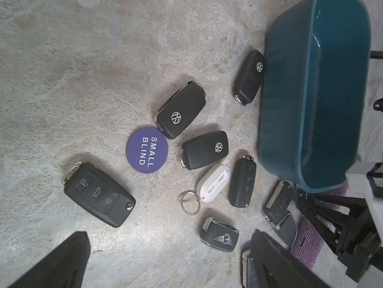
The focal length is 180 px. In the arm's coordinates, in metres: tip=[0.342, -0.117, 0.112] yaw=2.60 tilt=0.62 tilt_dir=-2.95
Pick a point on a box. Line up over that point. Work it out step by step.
Box: pixel (316, 88)
Going straight down, the gripper lands at: (125, 183)
Offset right in the picture ≈ 0.352 m
Offset up in the picture ≈ 0.119 m
Picture right, in the arm's axes = (cos(yaw), sin(yaw)) = (cos(2.60), sin(2.60)) = (-0.857, 0.516)
Picture up, in the arm's axes = (-sin(yaw), cos(yaw)) = (-0.516, -0.857)
Move = offset right × picture right + offset up × picture up = 0.352 × (-0.857, 0.516) + 0.119 × (-0.516, -0.857) = (-0.363, 0.080) m
New position = tip + move = (0.342, -0.117) + (-0.363, 0.080) = (-0.021, -0.037) m
Distance to move = √((-0.363)² + 0.080²) = 0.372 m
Lined up already (within 0.02 m)? 0.372 ≥ 0.02, so no
